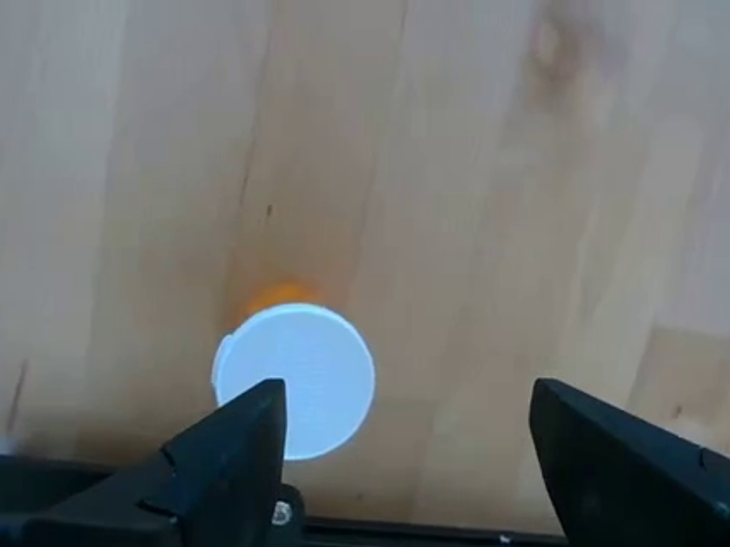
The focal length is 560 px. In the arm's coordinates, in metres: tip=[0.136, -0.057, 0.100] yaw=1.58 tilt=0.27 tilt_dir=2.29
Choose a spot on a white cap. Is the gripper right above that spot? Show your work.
White cap: at (300, 344)
Where the gripper would land: (356, 350)
Error right in the image ≈ -0.016 m
Error up in the image ≈ 0.003 m
Image right, in the arm's axes = (cos(yaw), sin(yaw)) = (cos(1.58), sin(1.58)) = (-0.009, 1.000)
Image up, in the arm's axes = (-sin(yaw), cos(yaw)) = (-1.000, -0.009)
Move = error right * image right + error up * image up = -0.016 * (-0.009, 1.000) + 0.003 * (-1.000, -0.009) = (-0.003, -0.016) m
New position = tip + move = (0.136, -0.057) + (-0.003, -0.016) = (0.133, -0.073) m
Length of the move = sqrt((-0.003)^2 + (-0.016)^2) = 0.016 m
Lined up (within 0.02 m)? 0.016 < 0.02, so yes
